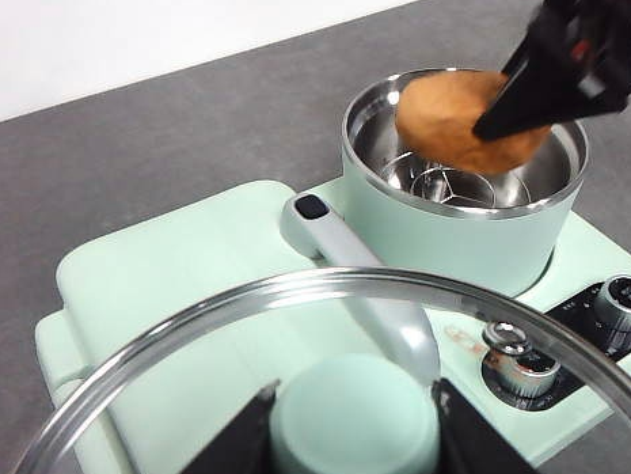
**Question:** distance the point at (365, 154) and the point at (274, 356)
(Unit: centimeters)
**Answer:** 15.5 cm.

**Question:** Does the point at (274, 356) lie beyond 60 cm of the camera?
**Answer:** No.

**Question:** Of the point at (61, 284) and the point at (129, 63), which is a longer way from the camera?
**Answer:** The point at (129, 63).

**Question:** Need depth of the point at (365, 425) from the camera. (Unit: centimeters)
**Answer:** 10.0 cm.

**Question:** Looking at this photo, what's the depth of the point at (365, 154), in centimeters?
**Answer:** 41.8 cm.

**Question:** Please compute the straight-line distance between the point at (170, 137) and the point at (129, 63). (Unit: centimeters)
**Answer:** 12.2 cm.

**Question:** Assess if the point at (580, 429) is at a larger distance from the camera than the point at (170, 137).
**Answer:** No.

